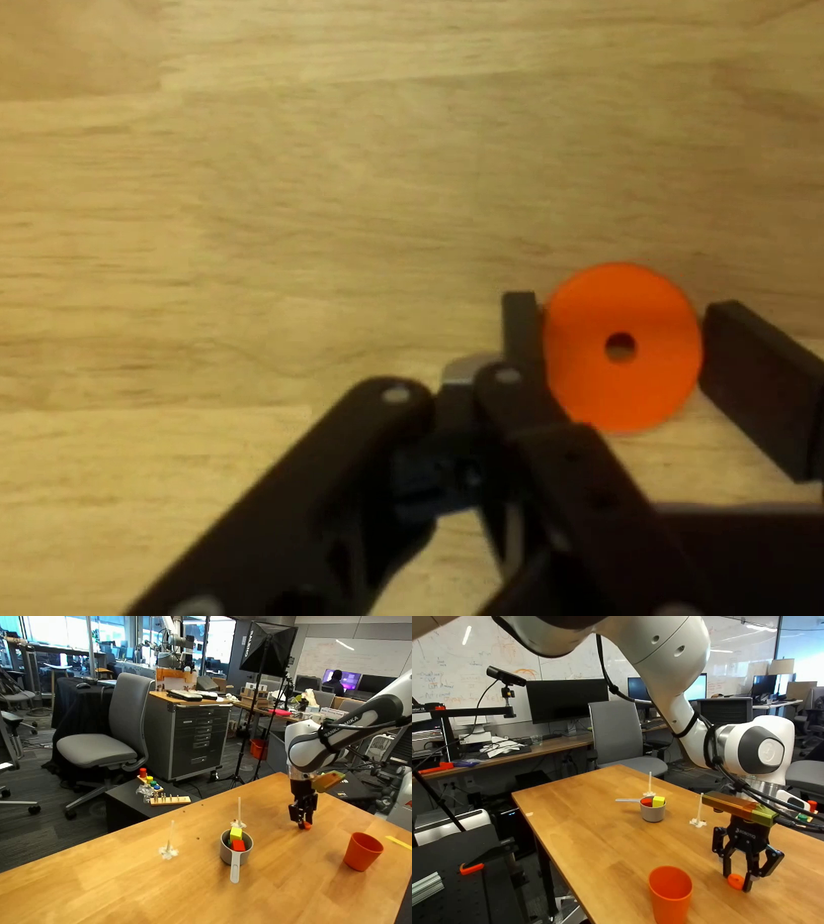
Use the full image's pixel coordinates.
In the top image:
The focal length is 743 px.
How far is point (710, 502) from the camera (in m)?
0.168
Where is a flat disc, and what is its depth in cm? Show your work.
Location: (592, 362)
Edges: (622, 262), (622, 432)
Span in the image = 432 − 262 = 170 px
Actual span ≈ 3.5 cm
Distance from the camera = focal length × actual span / span in the image = 743 × 3.5 / 170 = 15.3 cm
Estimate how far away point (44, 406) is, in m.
0.180
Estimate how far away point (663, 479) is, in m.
0.169
